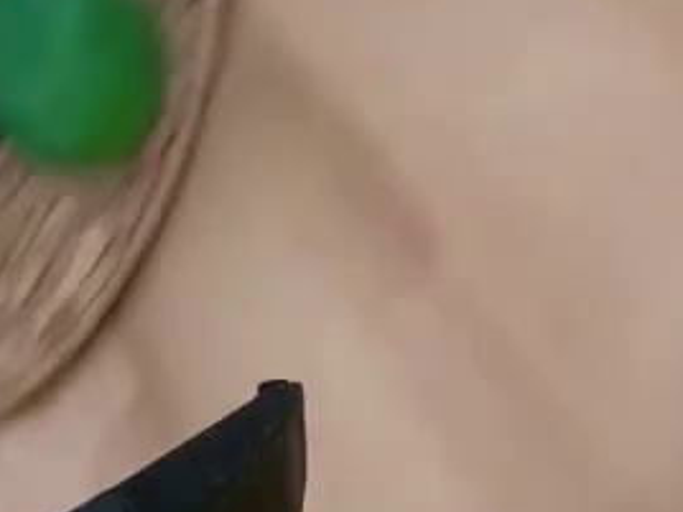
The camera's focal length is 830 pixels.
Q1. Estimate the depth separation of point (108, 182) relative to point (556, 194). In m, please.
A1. 0.12 meters

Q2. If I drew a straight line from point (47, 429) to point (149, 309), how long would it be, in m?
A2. 0.08 meters

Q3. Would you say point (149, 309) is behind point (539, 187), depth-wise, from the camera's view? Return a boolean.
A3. True

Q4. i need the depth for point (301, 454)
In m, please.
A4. 0.10 meters

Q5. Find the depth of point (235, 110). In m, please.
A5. 0.33 meters

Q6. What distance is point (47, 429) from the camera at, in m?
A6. 0.38 meters

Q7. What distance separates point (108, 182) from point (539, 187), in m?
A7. 0.19 meters

